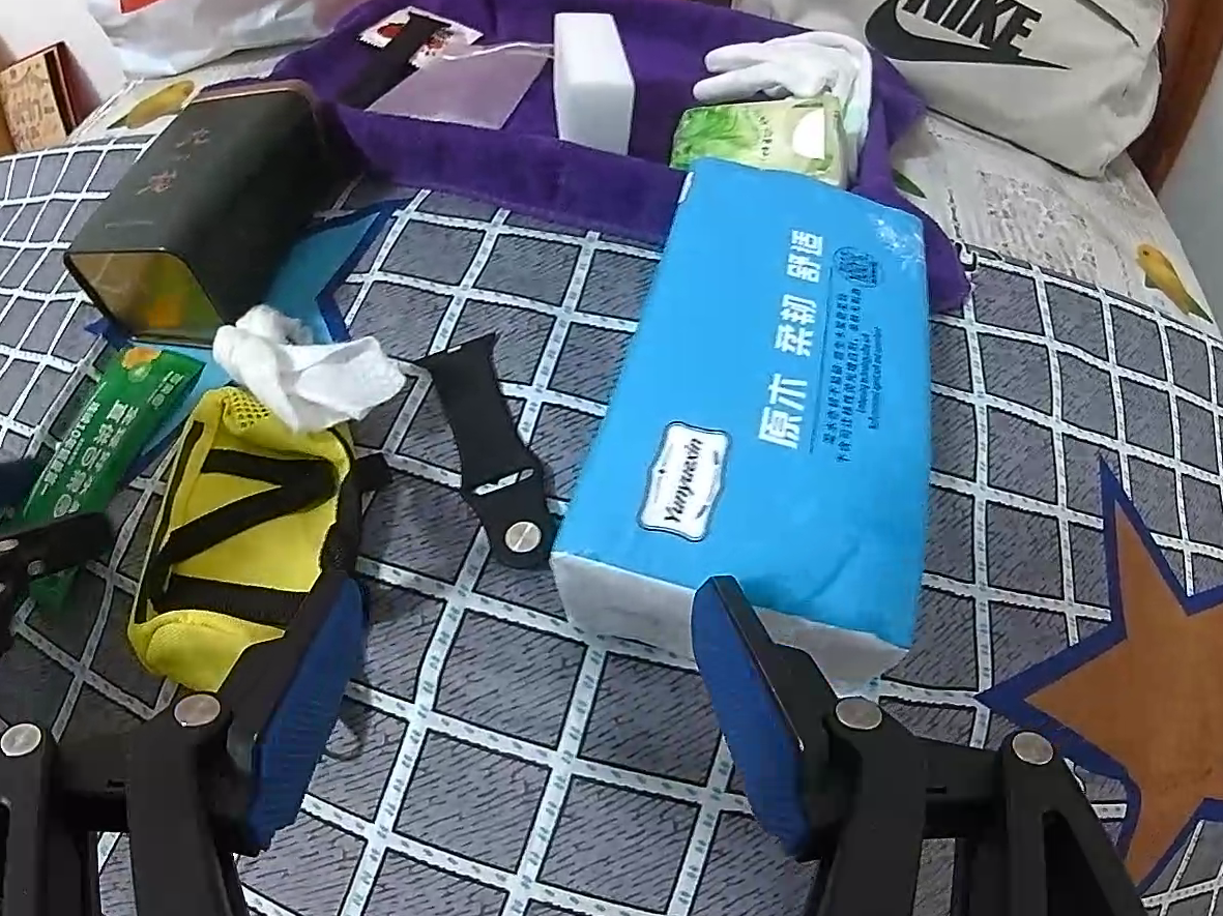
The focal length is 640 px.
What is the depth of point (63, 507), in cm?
20.3
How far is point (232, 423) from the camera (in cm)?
20.6
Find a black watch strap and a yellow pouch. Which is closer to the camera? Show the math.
Black watch strap: pixel (492, 442), depth ≈ 21.7 cm
Yellow pouch: pixel (231, 526), depth ≈ 18.4 cm
Compare the depths: 18.4 < 21.7
Closer to the camera: yellow pouch
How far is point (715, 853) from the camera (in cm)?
13.9
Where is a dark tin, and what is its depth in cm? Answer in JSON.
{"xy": [200, 203], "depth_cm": 21.5}
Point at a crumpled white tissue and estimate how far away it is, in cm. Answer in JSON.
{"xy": [303, 363], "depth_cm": 21.2}
